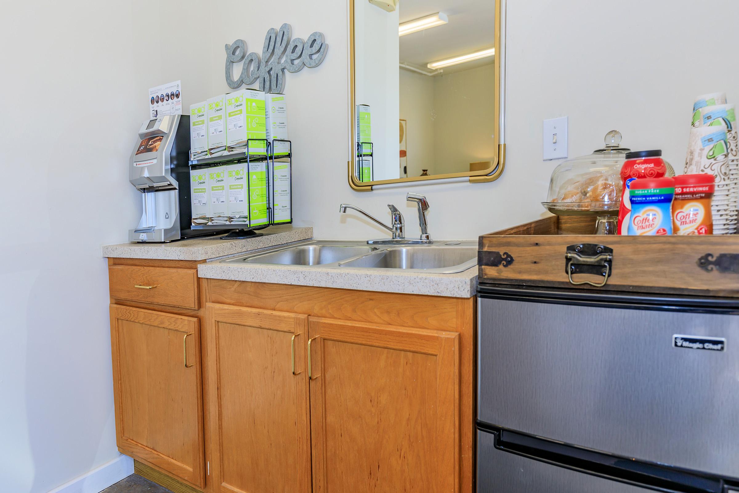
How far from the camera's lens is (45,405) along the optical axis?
1.61 metres

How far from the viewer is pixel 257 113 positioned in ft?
5.31

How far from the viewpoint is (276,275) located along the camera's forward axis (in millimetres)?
1241

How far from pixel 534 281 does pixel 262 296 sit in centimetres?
79

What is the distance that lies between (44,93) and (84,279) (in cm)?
72

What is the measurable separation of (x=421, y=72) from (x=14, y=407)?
1936 mm

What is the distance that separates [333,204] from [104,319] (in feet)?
3.55

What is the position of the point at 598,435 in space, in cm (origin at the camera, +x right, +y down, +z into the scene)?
(44, 36, 81)

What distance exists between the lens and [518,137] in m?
1.44

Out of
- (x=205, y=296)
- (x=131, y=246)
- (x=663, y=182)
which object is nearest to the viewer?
(x=663, y=182)

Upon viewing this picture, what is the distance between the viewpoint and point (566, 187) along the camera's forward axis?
1.17 m

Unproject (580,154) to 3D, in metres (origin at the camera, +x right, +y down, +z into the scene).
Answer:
(0.66, -0.29, 1.33)

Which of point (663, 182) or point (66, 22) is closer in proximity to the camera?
point (663, 182)

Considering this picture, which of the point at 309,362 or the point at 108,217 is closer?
the point at 309,362

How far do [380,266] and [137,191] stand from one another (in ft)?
3.96

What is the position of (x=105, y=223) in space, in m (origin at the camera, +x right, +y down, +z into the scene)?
(-1.12, -0.10, 1.79)

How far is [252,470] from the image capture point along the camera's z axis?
134cm

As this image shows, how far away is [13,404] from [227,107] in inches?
52.3

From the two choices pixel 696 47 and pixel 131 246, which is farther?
pixel 131 246

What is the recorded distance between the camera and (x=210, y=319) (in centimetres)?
140

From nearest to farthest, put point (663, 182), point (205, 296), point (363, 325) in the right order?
point (663, 182) < point (363, 325) < point (205, 296)

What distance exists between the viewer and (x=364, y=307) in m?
1.10

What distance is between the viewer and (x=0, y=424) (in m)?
1.49
